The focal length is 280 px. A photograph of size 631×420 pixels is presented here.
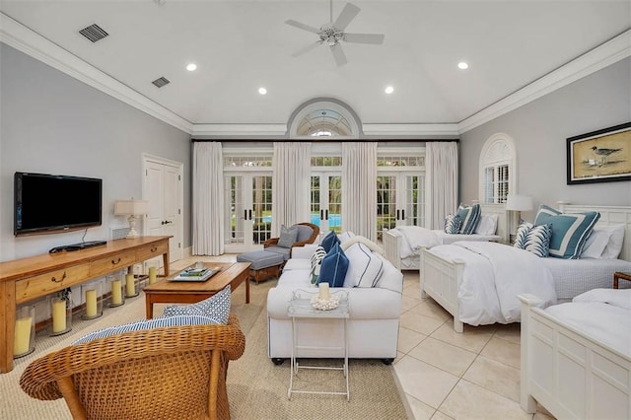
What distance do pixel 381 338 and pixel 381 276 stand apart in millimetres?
482

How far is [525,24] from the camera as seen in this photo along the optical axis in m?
3.50

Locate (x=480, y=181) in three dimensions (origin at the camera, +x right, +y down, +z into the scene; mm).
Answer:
(3339, -568, 5691)

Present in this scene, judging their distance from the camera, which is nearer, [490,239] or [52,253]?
[52,253]

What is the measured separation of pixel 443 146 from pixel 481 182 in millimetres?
1256

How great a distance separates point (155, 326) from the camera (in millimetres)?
1104

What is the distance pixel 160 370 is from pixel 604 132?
4.67 metres

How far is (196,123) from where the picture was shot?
21.1 feet

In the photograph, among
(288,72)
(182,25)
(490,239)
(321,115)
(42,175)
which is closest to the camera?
(42,175)

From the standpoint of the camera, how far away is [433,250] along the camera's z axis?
11.4 feet

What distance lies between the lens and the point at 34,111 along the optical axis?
2.93 meters

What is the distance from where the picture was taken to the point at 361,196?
6480 millimetres

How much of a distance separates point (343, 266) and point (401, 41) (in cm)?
444

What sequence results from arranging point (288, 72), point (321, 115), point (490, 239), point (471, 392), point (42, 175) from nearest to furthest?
point (471, 392) < point (42, 175) < point (490, 239) < point (288, 72) < point (321, 115)

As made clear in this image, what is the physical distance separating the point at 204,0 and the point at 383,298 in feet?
14.0

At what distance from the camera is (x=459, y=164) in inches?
254

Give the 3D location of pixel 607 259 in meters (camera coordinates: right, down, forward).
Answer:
(3.01, 0.51, 2.90)

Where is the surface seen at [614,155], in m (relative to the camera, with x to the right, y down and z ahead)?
(3.32, -0.61, 3.12)

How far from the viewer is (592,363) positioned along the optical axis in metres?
1.34

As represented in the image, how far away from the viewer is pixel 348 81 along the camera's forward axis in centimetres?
584

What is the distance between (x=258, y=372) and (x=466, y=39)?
501 cm

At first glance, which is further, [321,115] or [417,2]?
[321,115]

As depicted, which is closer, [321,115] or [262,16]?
[262,16]
